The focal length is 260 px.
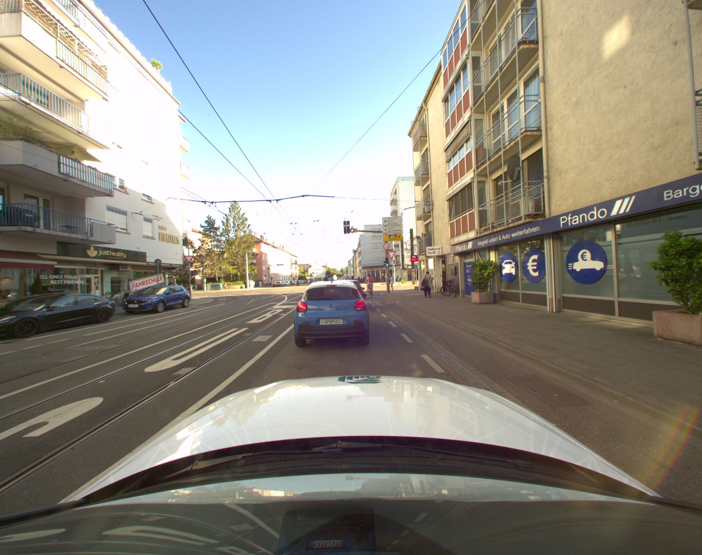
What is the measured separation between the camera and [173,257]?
23074 mm

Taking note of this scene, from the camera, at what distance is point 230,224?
57283 millimetres

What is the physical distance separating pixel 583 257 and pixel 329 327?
23.8ft

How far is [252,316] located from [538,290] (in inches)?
430

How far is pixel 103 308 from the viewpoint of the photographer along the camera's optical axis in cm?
1212

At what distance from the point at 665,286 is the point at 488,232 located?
6562 mm

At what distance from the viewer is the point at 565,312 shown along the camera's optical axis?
7.88 meters

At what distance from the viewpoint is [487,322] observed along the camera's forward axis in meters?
7.42

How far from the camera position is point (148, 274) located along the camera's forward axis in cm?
2196

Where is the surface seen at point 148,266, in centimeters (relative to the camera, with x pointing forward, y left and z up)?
(2200, 1742, 77)

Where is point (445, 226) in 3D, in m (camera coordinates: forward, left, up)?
(16.69, -5.71, 3.10)

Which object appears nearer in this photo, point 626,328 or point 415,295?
point 626,328

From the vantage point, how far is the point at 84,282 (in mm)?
15726

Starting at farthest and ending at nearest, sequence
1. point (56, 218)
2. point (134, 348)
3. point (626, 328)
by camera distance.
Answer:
point (56, 218) > point (134, 348) > point (626, 328)

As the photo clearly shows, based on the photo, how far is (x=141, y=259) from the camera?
63.0 ft

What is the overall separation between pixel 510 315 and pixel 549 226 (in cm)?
280

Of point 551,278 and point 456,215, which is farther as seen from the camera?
point 456,215

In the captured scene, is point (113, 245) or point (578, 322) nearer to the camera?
point (578, 322)

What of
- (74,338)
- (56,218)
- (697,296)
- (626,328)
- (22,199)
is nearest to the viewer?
(697,296)

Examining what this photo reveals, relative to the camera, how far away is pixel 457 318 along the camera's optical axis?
8.23m

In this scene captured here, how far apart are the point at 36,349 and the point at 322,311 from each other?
7607 mm

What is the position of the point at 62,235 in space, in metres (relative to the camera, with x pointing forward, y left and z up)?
(12.61, 14.09, 1.89)

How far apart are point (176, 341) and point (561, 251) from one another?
37.2ft
